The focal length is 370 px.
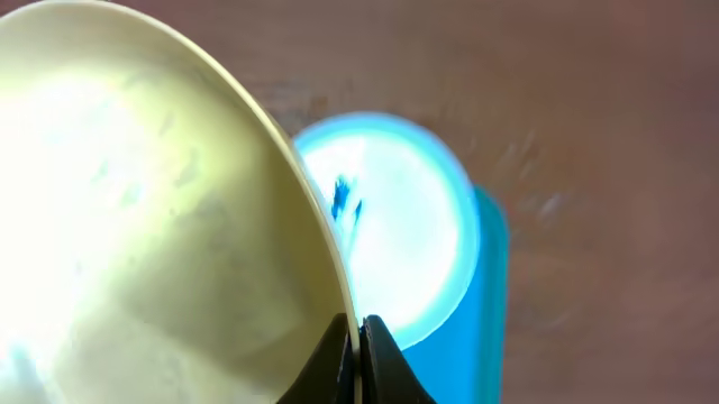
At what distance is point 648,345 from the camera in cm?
39.1

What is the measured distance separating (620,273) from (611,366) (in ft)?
0.324

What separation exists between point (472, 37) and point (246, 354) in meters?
0.395

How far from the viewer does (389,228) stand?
0.317 m

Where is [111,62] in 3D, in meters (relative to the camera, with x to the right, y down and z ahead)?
(-0.068, -0.038, 0.100)

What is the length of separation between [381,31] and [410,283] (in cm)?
24.4

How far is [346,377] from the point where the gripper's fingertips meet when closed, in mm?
26

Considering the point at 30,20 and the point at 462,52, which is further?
the point at 462,52

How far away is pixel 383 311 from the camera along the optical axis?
30.5cm

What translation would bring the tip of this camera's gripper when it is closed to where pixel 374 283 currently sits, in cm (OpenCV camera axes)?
(1.6, 3.5, 21.2)

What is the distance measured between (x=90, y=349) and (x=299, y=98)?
0.245 metres

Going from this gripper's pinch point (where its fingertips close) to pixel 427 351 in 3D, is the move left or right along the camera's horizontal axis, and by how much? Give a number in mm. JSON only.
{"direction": "right", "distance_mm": 62}

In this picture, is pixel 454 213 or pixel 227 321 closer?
pixel 227 321

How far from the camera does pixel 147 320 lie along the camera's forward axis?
4.73 inches

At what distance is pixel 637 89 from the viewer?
0.461m

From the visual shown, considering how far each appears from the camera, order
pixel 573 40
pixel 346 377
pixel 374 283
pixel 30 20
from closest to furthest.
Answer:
pixel 346 377 < pixel 30 20 < pixel 374 283 < pixel 573 40

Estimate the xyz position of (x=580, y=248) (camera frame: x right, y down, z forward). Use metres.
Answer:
(0.240, 0.052, 0.388)

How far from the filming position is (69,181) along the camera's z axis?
0.380ft

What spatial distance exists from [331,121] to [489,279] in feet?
0.684

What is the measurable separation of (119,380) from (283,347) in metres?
0.070

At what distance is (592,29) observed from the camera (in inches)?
17.88

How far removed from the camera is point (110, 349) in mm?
127

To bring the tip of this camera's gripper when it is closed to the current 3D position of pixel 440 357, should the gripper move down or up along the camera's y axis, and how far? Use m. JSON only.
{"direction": "down", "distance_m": 0.102}

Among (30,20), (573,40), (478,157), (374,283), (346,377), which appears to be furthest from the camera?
(573,40)

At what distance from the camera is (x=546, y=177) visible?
0.391 m

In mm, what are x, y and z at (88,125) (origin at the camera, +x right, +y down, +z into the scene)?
(-81, -23, 110)
